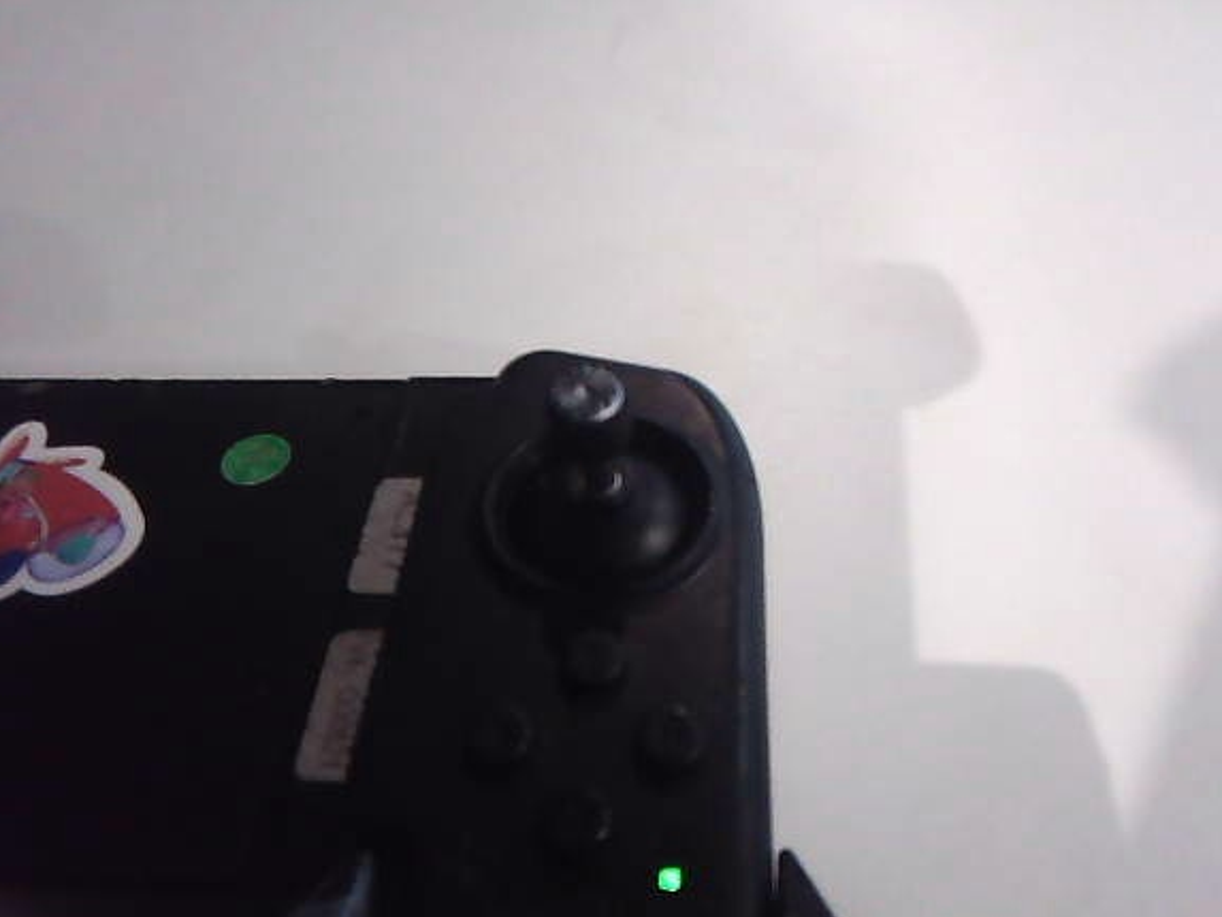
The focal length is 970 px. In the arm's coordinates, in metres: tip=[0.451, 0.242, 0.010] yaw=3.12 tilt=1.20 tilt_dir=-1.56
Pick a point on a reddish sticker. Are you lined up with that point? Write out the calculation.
Reddish sticker: at (52, 523)
Going straight down, the gripper lands at: (567, 864)
Error right in the picture ≈ -0.078 m
Error up in the picture ≈ 0.049 m
Picture right, in the arm's axes = (cos(yaw), sin(yaw)) = (cos(3.12), sin(3.12)) = (-1.000, 0.022)
Picture up, in the arm's axes = (-sin(yaw), cos(yaw)) = (-0.022, -1.000)
Move = error right * picture right + error up * picture up = -0.078 * (-1.000, 0.022) + 0.049 * (-0.022, -1.000) = (0.077, -0.051) m
Target = tip + move = (0.451, 0.242) + (0.077, -0.051) = (0.528, 0.191) m
Length of the move = sqrt(0.077^2 + (-0.051)^2) = 0.092 m
Lined up (within 0.02 m)? 0.092 >= 0.02, so no
